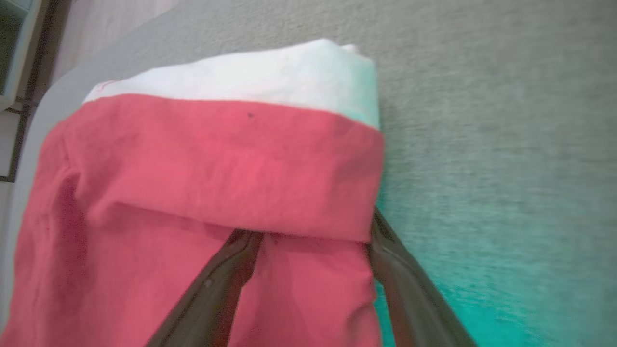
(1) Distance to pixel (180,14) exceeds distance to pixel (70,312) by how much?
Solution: Pixel (180,14) is 74 millimetres farther back.
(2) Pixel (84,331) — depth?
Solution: Around 120 millimetres.
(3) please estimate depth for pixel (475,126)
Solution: Close to 83 millimetres.
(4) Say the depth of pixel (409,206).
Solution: About 89 millimetres from the camera.
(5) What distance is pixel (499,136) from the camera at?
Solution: Roughly 79 millimetres from the viewpoint.
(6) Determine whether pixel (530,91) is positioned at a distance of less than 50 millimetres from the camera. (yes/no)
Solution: No
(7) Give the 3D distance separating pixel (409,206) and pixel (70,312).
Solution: Somewhere around 176 millimetres.
